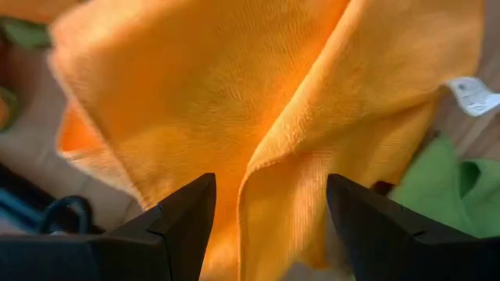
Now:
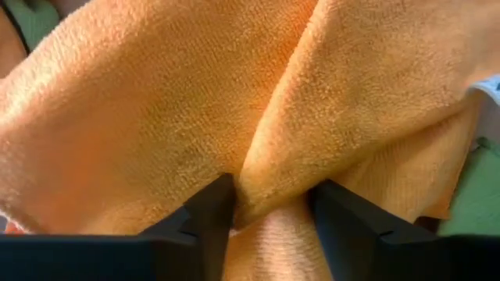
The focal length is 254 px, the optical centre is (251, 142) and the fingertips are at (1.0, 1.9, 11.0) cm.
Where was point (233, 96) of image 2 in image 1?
[262, 56]
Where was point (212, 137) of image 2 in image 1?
[240, 86]
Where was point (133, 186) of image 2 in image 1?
[173, 111]
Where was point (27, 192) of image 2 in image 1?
[102, 97]
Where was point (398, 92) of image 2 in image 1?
[395, 79]
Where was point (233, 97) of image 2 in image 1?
[263, 58]
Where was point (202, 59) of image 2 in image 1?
[245, 23]
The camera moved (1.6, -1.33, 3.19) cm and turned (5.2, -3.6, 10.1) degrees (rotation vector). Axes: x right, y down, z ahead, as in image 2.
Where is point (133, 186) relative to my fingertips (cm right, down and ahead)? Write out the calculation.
Same point in image 1: (173, 111)
Lens distortion: small
Without the rotation = (173, 111) rotated by (-5.2, 3.6, -10.1) degrees = (188, 147)
Disparity in x = 188 - 133 = 55 px
Pixels from centre = 188 - 251 = -63 px
Depth = (focal length * move right - pixels from centre * move ahead) / disparity = (254 * 1.6 - (-63) * 3.19) / 55 = (406.4 - (-200.97)) / 55 = 607.37 / 55 = 11.0 cm
Right of the camera = (x - centre x) * depth / focal length = (133 - 251) * 11.0 / 254 = -5.1 cm
Down from the camera = (y - centre y) * depth / focal length = (186 - 142) * 11.0 / 254 = 1.9 cm
Offset = (right, down, depth) - fingertips = (-5.1, 1.9, 11.0) - (1.0, 1.9, 11.0) = (-6.1, 0.0, 0.0) cm
Between the fingers? no
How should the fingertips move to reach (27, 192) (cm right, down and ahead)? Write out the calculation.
Same point in image 1: (102, 97)
Lens distortion: small
Without the rotation = (102, 97) rotated by (-5.2, 3.6, -10.1) degrees = (120, 146)
Disparity in x = 120 - 27 = 93 px
Pixels from centre = 120 - 251 = -131 px
Depth = (focal length * move right - pixels from centre * move ahead) / disparity = (254 * 1.6 - (-131) * 3.19) / 93 = (406.4 - (-417.89)) / 93 = 824.29 / 93 = 8.9 cm
Right of the camera = (x - centre x) * depth / focal length = (27 - 251) * 8.9 / 254 = -7.8 cm
Down from the camera = (y - centre y) * depth / focal length = (192 - 142) * 8.9 / 254 = 1.8 cm
Offset = (right, down, depth) - fingertips = (-7.8, 1.8, 8.9) - (1.0, 1.9, 11.0) = (-8.8, -0.1, -2.1) cm
Between the fingers? no
